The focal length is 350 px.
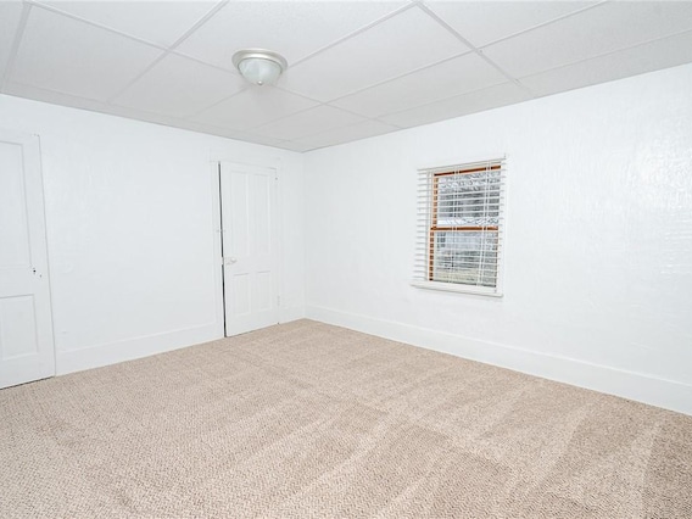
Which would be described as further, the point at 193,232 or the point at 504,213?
the point at 193,232

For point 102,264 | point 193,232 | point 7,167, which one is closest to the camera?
point 7,167

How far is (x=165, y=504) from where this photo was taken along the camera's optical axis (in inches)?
66.1

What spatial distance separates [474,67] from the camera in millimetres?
2543

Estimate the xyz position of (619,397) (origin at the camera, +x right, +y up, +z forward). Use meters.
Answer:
(2.15, -1.09, 2.90)

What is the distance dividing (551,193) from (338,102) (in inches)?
79.7

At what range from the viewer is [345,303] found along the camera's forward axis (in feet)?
15.9

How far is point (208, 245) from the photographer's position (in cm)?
418

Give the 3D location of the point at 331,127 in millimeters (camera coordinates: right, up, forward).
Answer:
(-163, 1461, 3899)

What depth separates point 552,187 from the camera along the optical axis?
124 inches

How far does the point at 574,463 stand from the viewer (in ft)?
6.87

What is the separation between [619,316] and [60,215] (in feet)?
16.0

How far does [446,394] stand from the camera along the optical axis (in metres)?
2.93

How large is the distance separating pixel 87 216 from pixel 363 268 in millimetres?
3072

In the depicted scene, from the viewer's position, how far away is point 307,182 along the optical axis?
204 inches

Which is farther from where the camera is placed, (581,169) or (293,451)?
(581,169)

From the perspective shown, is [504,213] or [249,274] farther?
[249,274]

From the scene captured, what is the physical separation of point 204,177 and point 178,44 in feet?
6.93

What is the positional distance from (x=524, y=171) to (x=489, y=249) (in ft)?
2.55

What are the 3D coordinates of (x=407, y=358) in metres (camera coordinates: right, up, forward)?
(0.63, -1.03, 3.71)

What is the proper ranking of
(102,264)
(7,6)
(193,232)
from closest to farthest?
(7,6), (102,264), (193,232)

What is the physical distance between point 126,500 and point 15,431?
1.24m

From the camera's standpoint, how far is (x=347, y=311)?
482 cm
